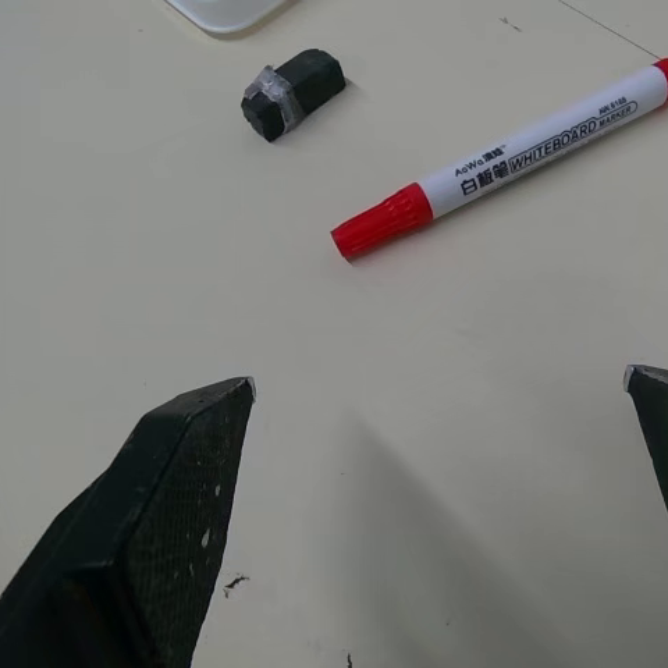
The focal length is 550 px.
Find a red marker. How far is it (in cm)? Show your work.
Position in the image: (426, 201)
Endpoints: (501, 142), (518, 176)
Size in the image = sqrt((518 - 501)^2 + (176 - 142)^2) = 38 px
True size ≈ 1.2 cm
Distance from the camera = focal length * true size / size in the image = 550 * 1.2 / 38 = 17.4 cm
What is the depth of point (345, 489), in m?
0.146
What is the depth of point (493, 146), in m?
0.175
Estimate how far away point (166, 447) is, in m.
0.068
